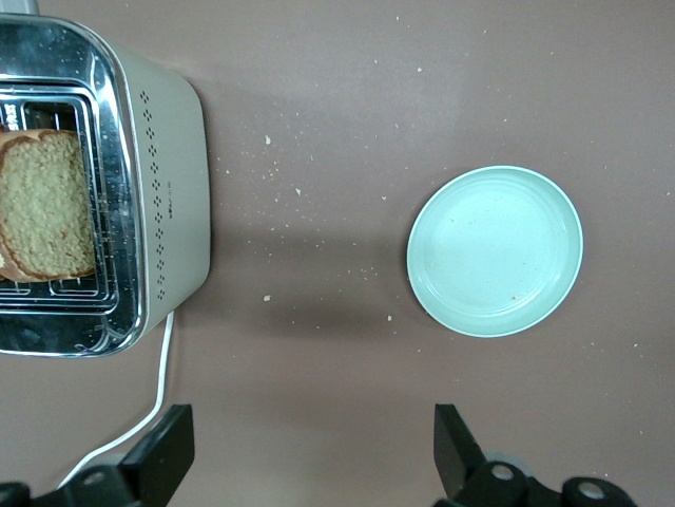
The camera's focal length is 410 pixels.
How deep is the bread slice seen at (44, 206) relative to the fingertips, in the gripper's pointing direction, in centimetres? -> 12.4 centimetres
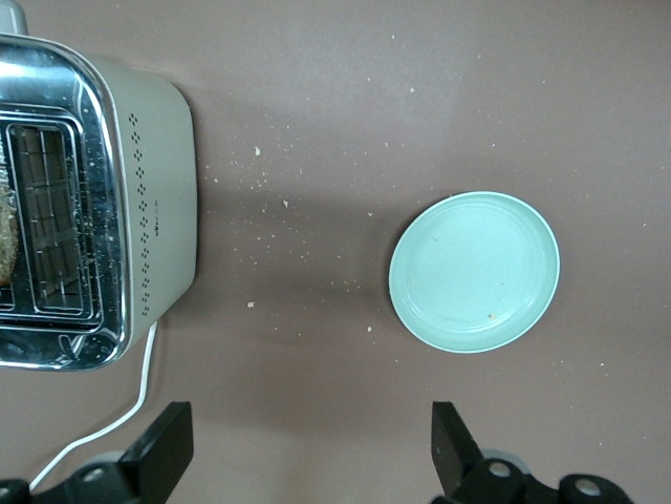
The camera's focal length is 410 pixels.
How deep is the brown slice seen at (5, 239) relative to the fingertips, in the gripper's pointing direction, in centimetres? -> 13.7 centimetres
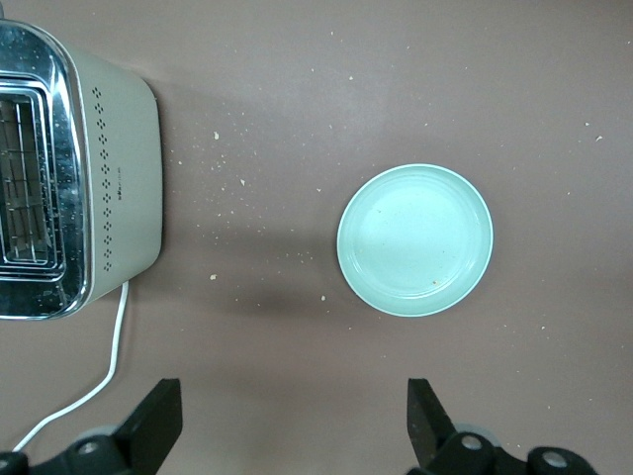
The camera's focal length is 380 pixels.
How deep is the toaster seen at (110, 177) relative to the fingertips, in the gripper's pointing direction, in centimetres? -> 20.0 centimetres
